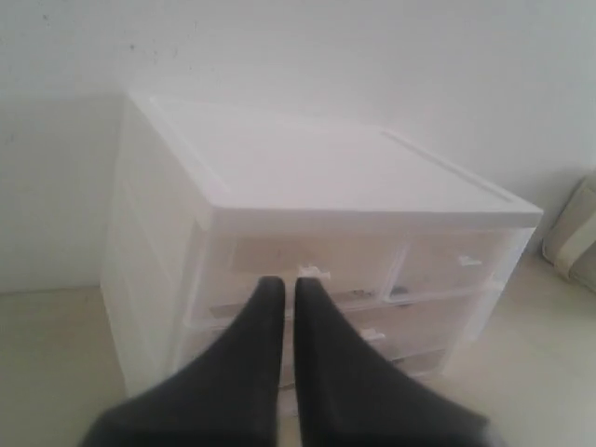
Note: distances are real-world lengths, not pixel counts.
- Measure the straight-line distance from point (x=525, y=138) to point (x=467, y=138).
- 13.5 cm
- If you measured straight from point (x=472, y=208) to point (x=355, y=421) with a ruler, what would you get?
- 37.4 cm
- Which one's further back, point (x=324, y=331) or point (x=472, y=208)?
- point (x=472, y=208)
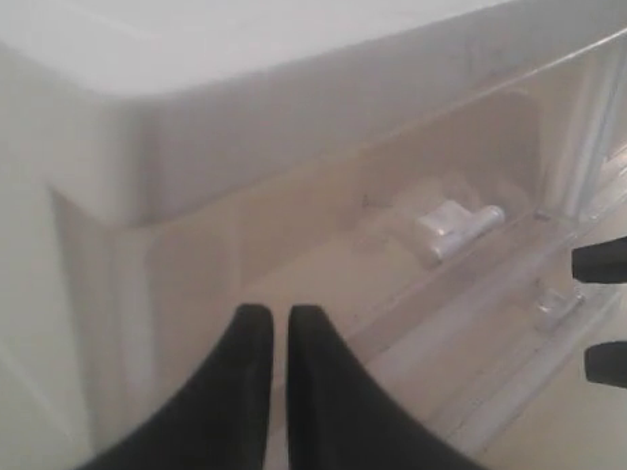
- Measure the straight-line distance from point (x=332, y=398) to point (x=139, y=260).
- 4.7 cm
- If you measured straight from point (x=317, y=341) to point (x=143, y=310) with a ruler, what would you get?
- 3.7 cm
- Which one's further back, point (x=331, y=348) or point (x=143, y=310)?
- point (x=143, y=310)
